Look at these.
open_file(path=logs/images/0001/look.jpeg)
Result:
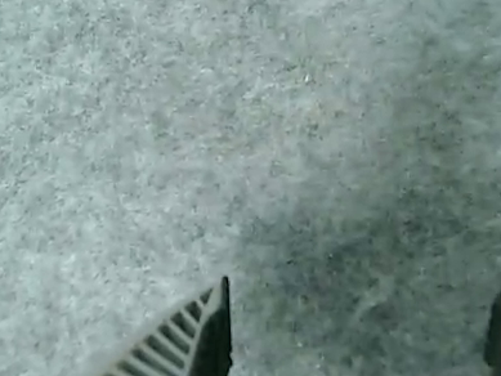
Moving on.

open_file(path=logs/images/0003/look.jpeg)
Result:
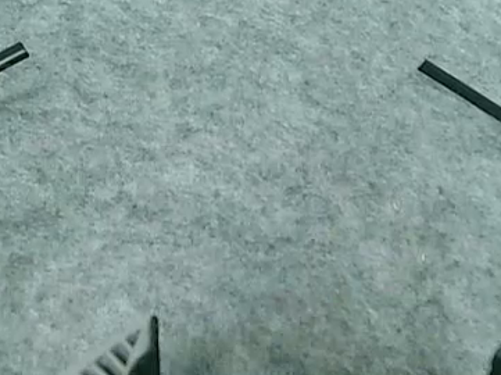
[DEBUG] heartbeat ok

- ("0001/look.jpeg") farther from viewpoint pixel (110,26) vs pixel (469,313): pixel (110,26)
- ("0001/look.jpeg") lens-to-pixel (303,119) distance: 0.140 m
